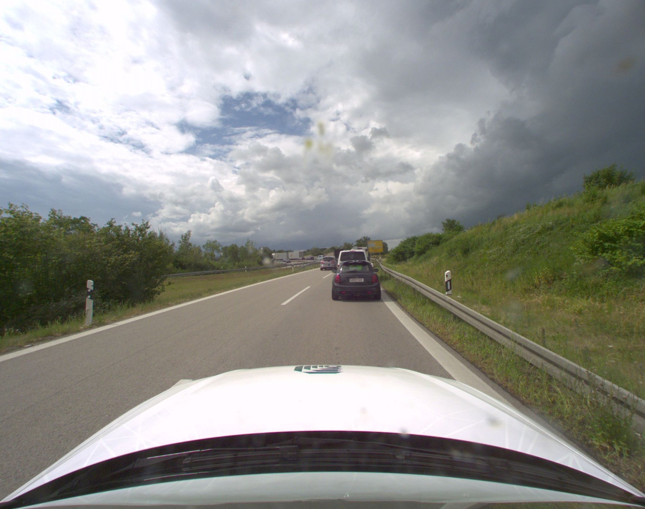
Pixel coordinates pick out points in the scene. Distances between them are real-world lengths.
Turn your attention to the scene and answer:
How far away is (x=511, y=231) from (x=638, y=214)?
10634 millimetres

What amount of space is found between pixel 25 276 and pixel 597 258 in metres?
20.6

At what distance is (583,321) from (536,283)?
6557 millimetres

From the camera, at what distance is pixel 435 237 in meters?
46.7

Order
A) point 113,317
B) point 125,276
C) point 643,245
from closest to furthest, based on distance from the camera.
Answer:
point 113,317 < point 643,245 < point 125,276

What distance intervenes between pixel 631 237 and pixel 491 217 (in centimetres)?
3053

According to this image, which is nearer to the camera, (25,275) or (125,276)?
(25,275)

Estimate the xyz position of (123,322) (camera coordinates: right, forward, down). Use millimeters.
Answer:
(-5079, 7188, 1716)

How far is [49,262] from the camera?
12128mm

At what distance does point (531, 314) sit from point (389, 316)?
327 cm

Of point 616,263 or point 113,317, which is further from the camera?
point 616,263

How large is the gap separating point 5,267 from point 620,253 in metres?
20.6

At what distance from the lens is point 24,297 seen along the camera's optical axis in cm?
1134

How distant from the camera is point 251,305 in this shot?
9.51m

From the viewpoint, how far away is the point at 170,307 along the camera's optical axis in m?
9.40

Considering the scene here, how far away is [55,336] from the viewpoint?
583 centimetres

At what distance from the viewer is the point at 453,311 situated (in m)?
6.45

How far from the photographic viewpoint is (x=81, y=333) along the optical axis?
6072 mm

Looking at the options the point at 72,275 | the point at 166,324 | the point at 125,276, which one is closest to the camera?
the point at 166,324

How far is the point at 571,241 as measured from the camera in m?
12.7

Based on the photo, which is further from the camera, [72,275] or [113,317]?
[72,275]

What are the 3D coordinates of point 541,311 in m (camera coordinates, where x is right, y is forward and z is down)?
(5.33, 7.19, 1.38)

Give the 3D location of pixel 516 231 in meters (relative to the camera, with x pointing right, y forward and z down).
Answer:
(12.17, 18.49, -1.44)
